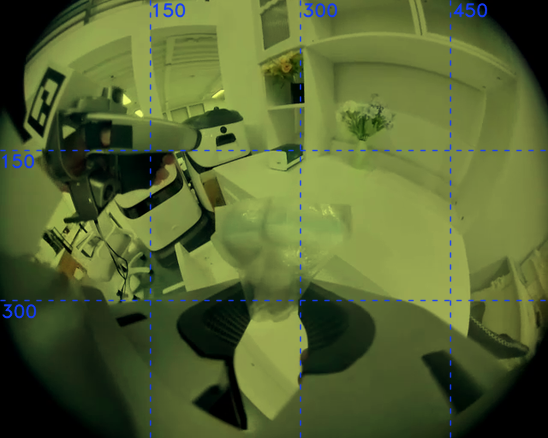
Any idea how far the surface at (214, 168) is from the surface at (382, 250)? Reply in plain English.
Just about 71.5 cm.

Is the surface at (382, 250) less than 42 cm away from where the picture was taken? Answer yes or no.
Yes

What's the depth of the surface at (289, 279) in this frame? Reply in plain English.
It's 7.1 cm away.

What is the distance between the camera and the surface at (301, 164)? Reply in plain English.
The surface at (301, 164) sits about 54.3 cm away.

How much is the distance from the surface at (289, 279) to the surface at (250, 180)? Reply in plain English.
Roughly 43.1 cm.

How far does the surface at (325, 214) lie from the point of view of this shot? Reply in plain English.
Its depth is about 8.5 cm.

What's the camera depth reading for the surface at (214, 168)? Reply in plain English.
Roughly 59.3 cm.

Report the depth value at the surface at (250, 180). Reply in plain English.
The surface at (250, 180) sits about 45.5 cm away.

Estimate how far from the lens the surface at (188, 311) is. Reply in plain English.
I'd estimate 4.3 cm.

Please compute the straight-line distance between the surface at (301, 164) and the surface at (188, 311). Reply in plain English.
Roughly 58.6 cm.

